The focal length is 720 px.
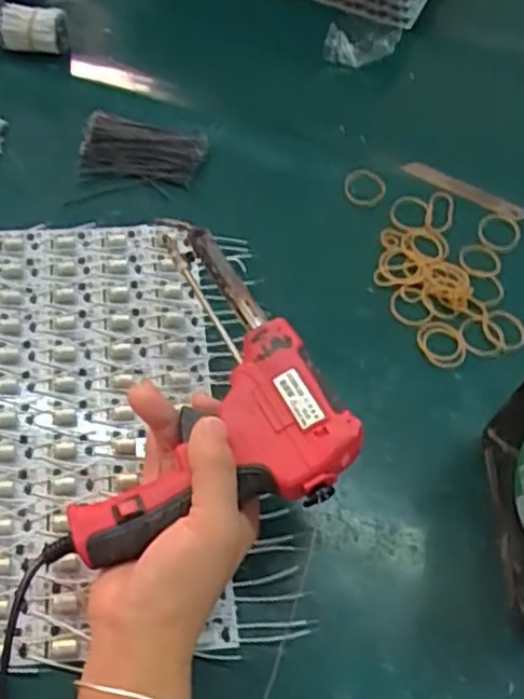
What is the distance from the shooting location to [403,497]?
0.432 meters

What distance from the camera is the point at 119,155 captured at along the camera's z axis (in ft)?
1.800

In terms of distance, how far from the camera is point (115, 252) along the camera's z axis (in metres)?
0.502

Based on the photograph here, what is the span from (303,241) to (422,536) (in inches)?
8.80

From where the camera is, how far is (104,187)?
538 millimetres

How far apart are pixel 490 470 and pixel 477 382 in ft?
0.198

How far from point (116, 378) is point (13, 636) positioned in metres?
0.164

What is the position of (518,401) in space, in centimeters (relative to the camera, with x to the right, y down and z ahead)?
(14.2, 3.0, 41.4)

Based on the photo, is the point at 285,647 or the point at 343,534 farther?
the point at 343,534

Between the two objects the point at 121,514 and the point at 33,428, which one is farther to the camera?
the point at 33,428

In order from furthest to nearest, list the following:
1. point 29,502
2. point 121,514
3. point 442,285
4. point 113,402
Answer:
point 442,285 → point 113,402 → point 29,502 → point 121,514

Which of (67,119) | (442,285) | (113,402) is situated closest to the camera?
(113,402)

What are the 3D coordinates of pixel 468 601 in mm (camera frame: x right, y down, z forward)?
(114, 139, 398)

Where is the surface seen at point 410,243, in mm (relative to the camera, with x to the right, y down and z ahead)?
(105, -75, 534)

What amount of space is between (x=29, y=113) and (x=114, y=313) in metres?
0.208

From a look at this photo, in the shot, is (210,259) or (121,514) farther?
(210,259)

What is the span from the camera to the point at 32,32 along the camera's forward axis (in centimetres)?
58.4

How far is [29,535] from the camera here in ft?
1.257

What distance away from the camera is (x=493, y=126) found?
63.4 centimetres

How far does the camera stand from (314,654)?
1.221 ft

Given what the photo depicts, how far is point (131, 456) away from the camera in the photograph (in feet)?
1.366

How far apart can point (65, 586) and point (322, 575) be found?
142 mm

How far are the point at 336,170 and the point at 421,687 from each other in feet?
1.201
